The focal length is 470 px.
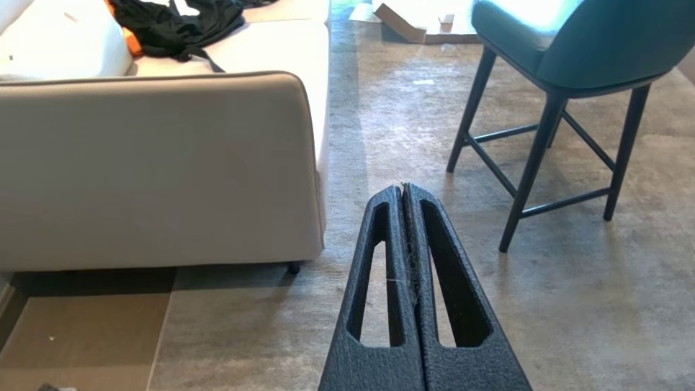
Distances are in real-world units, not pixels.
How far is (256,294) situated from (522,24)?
3.149 feet

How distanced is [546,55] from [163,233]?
37.41 inches

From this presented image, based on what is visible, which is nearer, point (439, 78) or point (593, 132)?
point (593, 132)

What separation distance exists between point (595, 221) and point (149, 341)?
1353 mm

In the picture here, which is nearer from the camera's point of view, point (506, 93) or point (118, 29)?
point (118, 29)

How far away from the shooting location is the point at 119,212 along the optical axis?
1042 millimetres

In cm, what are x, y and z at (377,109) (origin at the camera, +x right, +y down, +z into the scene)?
(11.7, -33.5, 184.9)

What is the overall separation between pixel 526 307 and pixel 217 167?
876 millimetres

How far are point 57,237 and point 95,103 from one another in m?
0.430

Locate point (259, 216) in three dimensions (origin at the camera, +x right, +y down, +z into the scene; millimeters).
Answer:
(-199, 50, 1062)

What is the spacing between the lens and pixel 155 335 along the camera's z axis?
1.217 meters

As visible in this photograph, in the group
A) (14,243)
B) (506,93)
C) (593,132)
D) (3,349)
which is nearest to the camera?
(14,243)

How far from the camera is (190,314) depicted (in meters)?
1.249

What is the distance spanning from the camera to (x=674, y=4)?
0.867 metres

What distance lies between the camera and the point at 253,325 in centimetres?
122.1

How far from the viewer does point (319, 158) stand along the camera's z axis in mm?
1047

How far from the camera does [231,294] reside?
128.7cm

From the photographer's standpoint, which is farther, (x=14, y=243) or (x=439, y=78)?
(x=439, y=78)

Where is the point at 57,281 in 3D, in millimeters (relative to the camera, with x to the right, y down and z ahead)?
(-838, 249, 1354)

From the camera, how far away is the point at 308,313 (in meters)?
1.239

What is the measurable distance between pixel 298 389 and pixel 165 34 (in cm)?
102.9

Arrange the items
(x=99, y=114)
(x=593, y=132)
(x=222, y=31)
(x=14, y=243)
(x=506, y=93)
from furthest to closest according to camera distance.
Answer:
1. (x=506, y=93)
2. (x=593, y=132)
3. (x=222, y=31)
4. (x=14, y=243)
5. (x=99, y=114)

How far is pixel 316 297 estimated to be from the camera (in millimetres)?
1270
